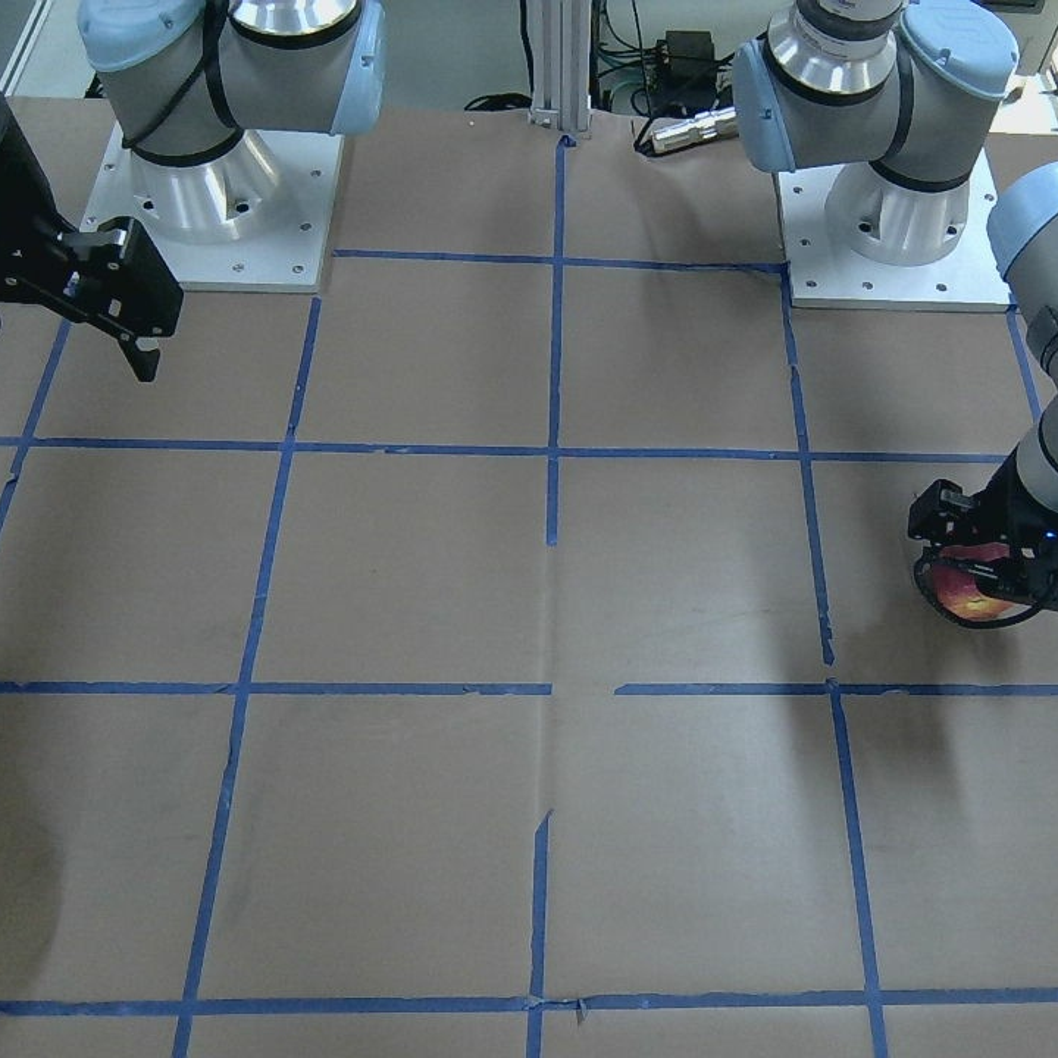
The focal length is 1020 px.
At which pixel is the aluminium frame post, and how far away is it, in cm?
(560, 28), 108.7 cm
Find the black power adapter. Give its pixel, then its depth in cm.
(686, 60), 222.9 cm
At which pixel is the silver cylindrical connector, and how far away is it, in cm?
(713, 127), 117.8 cm
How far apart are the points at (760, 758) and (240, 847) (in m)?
0.409
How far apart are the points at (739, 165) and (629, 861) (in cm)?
78.8
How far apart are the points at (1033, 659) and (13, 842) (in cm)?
83.2
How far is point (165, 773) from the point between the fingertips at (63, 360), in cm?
37.2
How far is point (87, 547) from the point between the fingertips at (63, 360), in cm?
38.6
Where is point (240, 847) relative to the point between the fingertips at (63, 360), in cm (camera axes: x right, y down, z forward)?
1.8, 33.2, 20.9
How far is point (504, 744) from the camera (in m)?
0.828
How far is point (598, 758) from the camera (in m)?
0.825
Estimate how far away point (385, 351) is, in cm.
102.5
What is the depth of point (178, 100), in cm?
92.9
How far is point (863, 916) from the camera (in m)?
0.775
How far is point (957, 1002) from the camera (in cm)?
74.5
